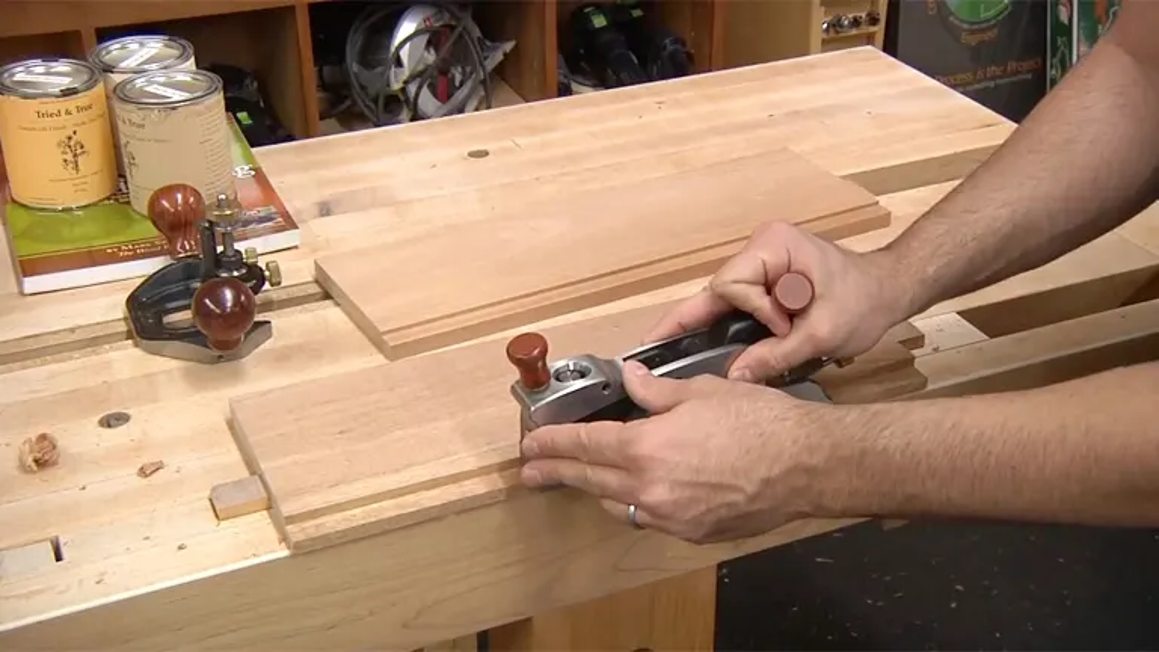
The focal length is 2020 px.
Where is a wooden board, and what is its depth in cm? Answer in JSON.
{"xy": [424, 430], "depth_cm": 128.9}
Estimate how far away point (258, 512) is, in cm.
124.7
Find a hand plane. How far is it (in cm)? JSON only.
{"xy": [607, 378], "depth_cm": 125.8}
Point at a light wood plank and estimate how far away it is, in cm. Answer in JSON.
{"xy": [584, 246], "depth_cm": 148.5}
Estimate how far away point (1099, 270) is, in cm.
151.9
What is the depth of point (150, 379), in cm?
136.3
